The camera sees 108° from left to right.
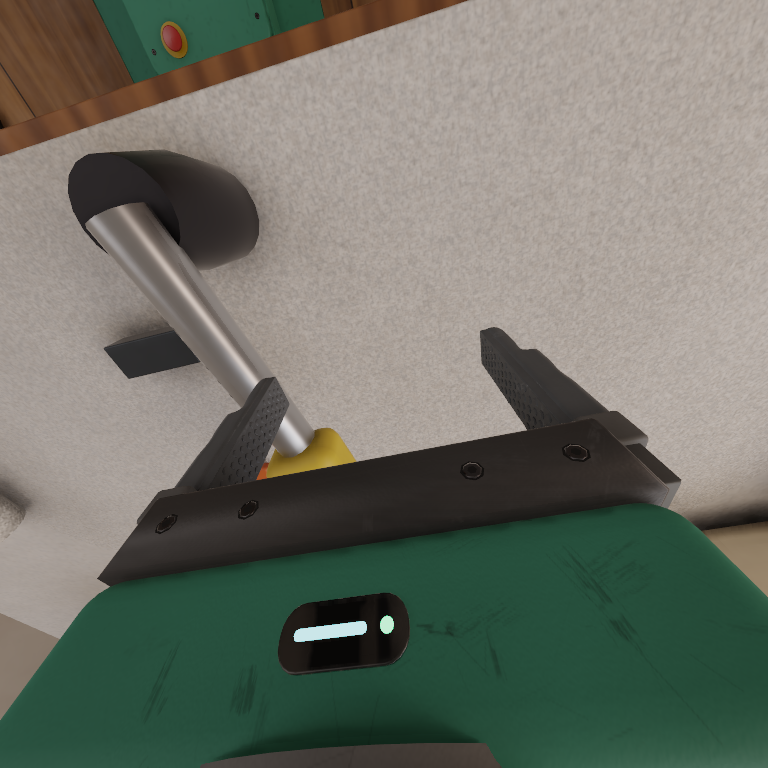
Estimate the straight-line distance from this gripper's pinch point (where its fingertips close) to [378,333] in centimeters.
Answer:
18.2

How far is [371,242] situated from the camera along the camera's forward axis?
277 millimetres

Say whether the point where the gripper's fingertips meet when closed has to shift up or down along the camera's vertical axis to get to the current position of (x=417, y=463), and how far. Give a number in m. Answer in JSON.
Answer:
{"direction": "down", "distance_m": 0.026}

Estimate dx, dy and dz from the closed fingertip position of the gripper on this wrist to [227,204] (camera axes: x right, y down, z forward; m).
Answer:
(-0.115, -0.128, 0.057)

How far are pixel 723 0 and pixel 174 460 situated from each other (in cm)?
72.5

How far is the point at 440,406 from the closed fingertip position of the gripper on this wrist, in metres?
0.249

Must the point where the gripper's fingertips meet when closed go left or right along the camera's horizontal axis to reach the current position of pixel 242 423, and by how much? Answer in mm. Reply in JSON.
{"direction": "left", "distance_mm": 58}

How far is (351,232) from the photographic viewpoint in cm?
27.2

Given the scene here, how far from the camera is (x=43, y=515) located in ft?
1.574

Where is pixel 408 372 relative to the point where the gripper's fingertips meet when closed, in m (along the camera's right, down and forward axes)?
(0.035, -0.007, 0.203)

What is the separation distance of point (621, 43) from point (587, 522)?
0.360 meters

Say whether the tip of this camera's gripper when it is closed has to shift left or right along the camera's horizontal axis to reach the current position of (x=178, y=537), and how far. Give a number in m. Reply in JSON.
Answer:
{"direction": "left", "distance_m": 0.042}

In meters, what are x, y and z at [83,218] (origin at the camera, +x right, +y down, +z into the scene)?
(-0.181, -0.100, 0.167)

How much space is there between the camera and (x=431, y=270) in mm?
292

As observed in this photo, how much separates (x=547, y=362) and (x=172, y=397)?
1.402 ft

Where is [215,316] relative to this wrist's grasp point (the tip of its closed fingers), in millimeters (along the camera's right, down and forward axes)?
(-110, -38, 35)

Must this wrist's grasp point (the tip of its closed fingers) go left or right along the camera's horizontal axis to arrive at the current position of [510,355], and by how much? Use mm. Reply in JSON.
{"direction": "right", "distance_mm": 56}

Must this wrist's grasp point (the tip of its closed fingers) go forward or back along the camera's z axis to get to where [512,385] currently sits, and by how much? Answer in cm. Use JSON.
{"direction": "back", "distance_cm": 4.3}

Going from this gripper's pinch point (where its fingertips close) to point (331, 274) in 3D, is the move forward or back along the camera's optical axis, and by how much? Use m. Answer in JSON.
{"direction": "forward", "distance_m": 0.139}

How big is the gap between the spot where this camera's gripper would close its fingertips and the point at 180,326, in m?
0.136
